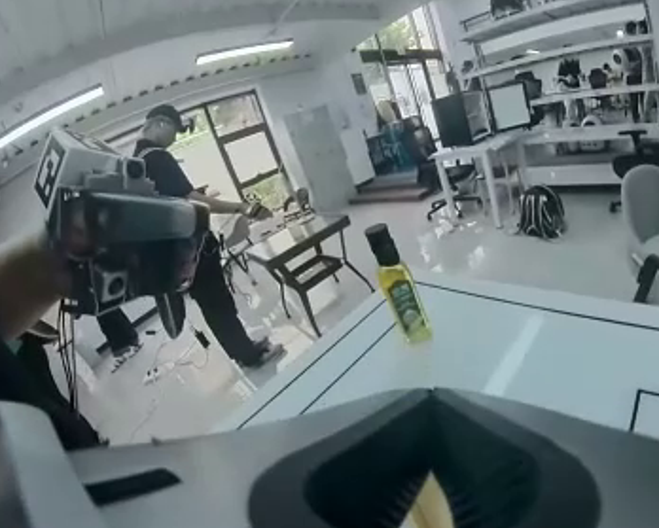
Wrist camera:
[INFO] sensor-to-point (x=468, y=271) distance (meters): 1.87
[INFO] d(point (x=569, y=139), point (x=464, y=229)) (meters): 1.35
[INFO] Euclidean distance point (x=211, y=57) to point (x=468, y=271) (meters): 3.24
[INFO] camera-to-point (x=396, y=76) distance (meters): 4.48
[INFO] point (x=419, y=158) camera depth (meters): 2.93
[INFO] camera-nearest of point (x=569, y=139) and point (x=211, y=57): point (x=569, y=139)
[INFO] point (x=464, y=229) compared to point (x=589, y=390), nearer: point (x=589, y=390)
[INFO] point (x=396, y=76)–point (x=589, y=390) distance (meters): 5.58
